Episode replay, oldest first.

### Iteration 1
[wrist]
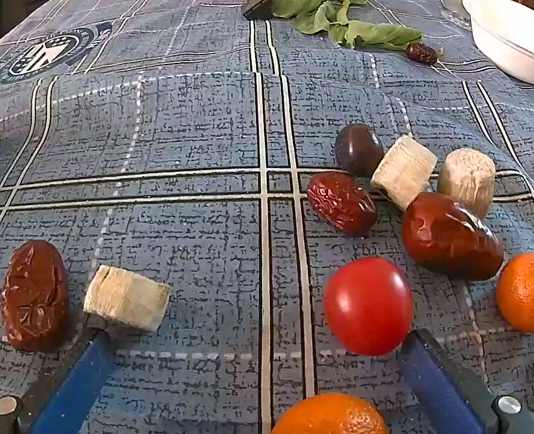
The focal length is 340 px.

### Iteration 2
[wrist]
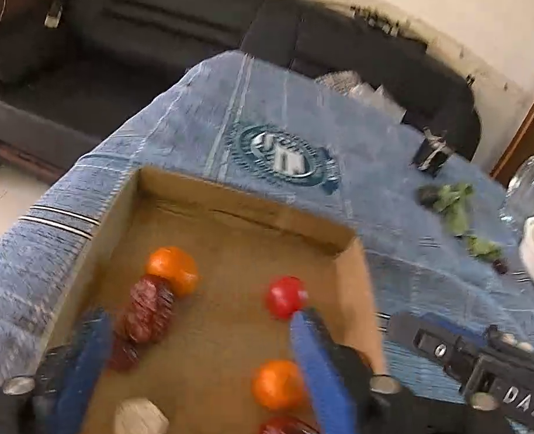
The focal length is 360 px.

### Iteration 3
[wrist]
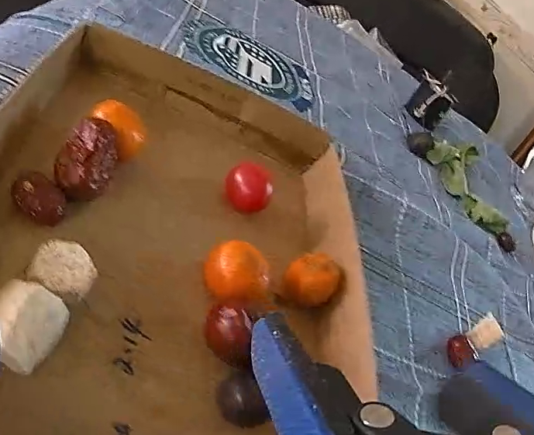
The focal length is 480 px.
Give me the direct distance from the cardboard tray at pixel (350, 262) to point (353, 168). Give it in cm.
14.2 centimetres

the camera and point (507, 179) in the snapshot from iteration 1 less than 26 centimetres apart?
yes

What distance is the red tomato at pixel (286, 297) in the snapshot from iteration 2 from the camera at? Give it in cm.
26.0 centimetres

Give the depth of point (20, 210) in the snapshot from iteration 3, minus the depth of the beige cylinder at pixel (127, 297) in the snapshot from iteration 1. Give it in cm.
11.1 centimetres

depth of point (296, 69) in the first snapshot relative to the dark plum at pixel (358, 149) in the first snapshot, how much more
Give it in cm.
6.7 centimetres

